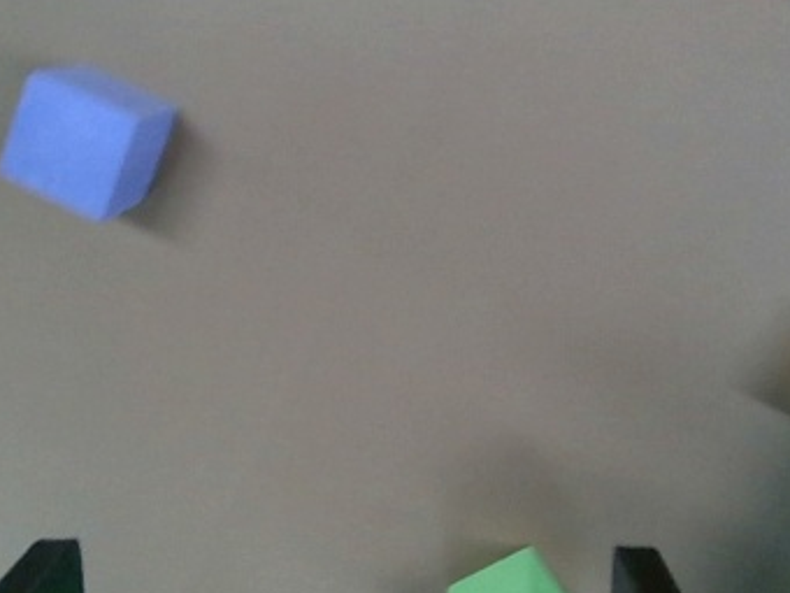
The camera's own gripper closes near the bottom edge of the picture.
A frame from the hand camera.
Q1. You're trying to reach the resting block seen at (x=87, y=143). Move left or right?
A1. left

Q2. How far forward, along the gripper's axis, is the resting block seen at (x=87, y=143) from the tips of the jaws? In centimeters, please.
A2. 31.5

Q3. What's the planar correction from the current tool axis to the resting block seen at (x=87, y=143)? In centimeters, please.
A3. left by 15.7, then up by 7.4

